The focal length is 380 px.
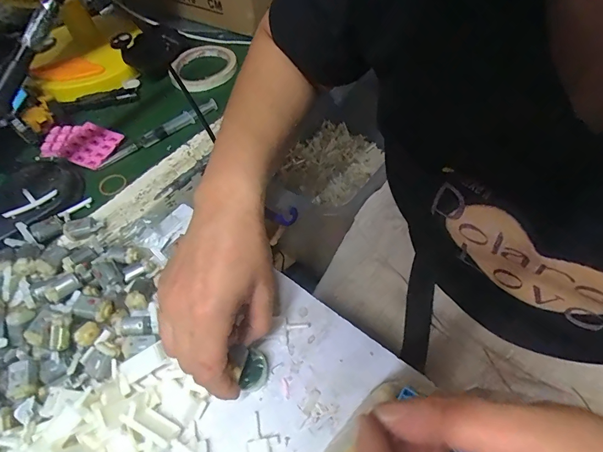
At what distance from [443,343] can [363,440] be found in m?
0.244

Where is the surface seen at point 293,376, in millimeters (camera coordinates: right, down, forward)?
(-6, 122, 309)

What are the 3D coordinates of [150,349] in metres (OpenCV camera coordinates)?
(-0.121, 0.099, 0.305)

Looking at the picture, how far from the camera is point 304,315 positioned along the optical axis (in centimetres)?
33.6

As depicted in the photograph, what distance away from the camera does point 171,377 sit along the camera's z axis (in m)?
0.299

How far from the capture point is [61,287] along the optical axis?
32.5 cm

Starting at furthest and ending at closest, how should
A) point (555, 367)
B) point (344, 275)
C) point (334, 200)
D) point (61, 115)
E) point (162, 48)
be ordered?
point (334, 200), point (162, 48), point (61, 115), point (344, 275), point (555, 367)

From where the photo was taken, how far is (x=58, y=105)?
517 millimetres

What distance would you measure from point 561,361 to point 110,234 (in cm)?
42.5

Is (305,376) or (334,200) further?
(334,200)

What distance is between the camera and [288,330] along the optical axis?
0.327 meters

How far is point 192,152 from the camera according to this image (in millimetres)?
440

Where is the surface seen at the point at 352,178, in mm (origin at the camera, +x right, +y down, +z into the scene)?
(138, -129, 1031)

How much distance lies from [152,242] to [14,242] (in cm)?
12.4

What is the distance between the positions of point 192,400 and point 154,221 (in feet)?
0.618

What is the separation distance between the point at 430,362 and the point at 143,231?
310 millimetres

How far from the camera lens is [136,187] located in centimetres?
41.7

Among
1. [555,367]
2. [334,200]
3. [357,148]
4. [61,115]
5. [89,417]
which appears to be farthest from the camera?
[357,148]

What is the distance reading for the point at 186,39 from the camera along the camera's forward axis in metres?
0.598

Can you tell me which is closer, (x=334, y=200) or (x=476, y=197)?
(x=476, y=197)

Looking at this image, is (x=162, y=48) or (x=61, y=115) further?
(x=162, y=48)

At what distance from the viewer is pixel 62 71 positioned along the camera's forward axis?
53.7 centimetres

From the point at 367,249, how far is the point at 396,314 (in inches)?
3.33
